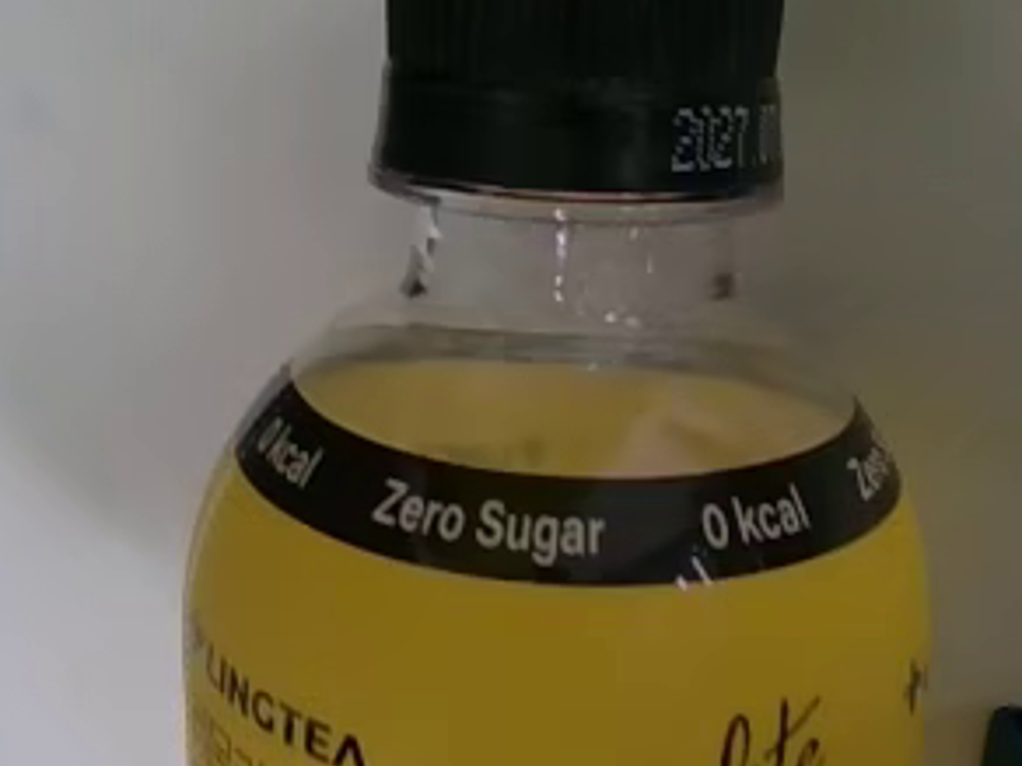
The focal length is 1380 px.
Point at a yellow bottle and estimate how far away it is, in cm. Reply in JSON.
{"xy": [554, 718], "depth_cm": 9.1}
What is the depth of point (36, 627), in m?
0.201
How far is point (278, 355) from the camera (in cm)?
16.9
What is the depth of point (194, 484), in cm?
18.0
